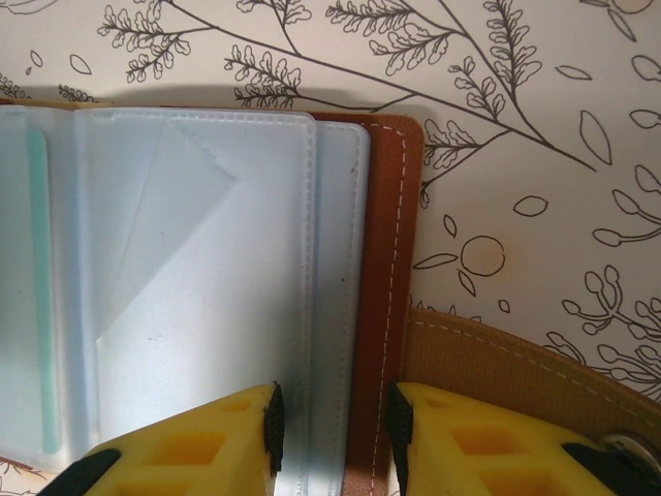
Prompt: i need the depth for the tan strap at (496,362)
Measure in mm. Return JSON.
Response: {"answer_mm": 87}

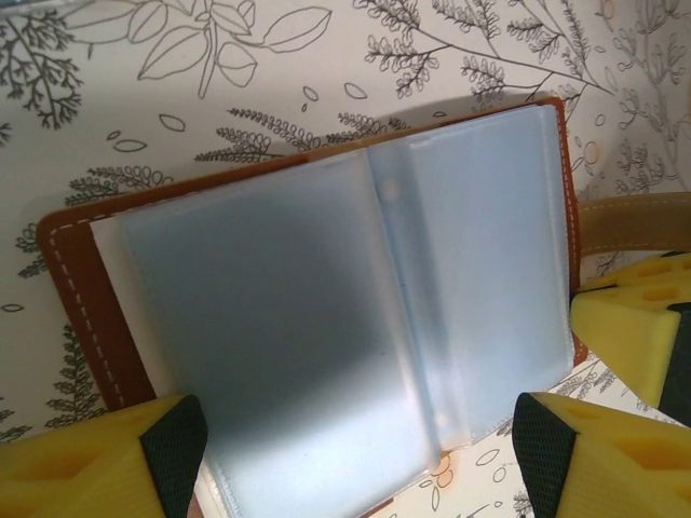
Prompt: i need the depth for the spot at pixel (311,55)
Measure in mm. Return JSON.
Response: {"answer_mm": 106}

